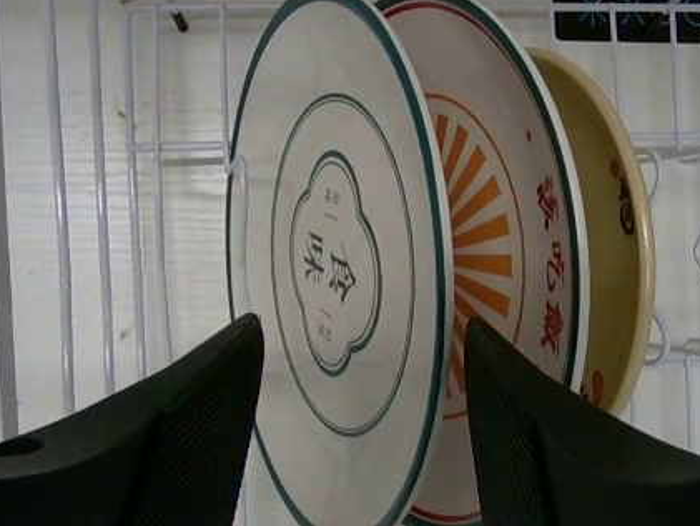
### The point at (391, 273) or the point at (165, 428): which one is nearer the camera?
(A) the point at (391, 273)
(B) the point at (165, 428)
B

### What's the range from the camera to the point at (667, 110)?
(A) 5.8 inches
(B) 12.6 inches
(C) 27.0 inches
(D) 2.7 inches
B

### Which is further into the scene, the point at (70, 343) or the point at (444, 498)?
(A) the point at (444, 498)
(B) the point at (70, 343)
B

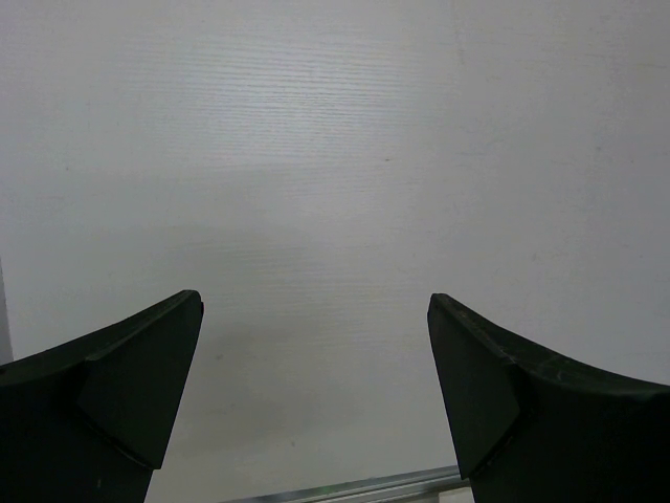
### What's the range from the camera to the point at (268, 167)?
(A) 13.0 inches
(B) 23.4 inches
A

